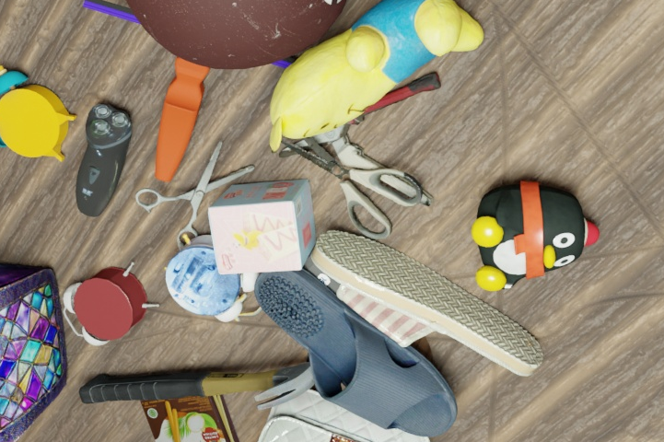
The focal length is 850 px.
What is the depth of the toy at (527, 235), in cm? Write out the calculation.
Opposite edges: (471, 234), (599, 234)
True size parallel to the image plane ≈ 12.5 cm
Size in the image = 599 - 471 = 128 px
Depth = focal length × true size / size in the image = 850 × 12.5 / 128 = 83.0 cm
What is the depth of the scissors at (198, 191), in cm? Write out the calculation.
Opposite edges: (254, 165), (177, 242)
True size parallel to the image plane ≈ 12.7 cm
Size in the image = √((254 - 177)² + (242 - 165)²) = 109 px
Depth = focal length × true size / size in the image = 850 × 12.7 / 109 = 99.0 cm
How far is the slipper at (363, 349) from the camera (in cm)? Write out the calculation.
Opposite edges: (254, 289), (447, 430)
True size parallel to the image plane ≈ 25.8 cm
Size in the image = √((447 - 254)² + (430 - 289)²) = 239 px
Depth = focal length × true size / size in the image = 850 × 25.8 / 239 = 91.8 cm
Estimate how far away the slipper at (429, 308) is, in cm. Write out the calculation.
Opposite edges: (318, 237), (536, 370)
True size parallel to the image plane ≈ 26.8 cm
Size in the image = √((536 - 318)² + (370 - 237)²) = 255 px
Depth = focal length × true size / size in the image = 850 × 26.8 / 255 = 89.3 cm
